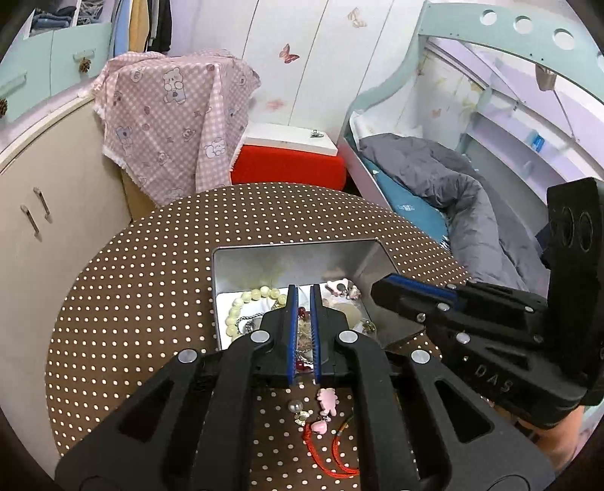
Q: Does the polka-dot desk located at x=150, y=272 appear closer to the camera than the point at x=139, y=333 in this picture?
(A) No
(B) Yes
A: (A) No
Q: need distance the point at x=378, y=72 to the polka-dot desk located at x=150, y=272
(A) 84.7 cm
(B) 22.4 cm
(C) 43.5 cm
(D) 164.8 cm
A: (D) 164.8 cm
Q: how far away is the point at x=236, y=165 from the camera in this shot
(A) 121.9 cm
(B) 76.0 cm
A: (A) 121.9 cm
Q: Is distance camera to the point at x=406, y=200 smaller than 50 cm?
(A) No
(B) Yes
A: (A) No
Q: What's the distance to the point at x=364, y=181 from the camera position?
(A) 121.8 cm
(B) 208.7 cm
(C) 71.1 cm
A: (A) 121.8 cm
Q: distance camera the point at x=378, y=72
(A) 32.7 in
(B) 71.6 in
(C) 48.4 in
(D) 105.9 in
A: (C) 48.4 in
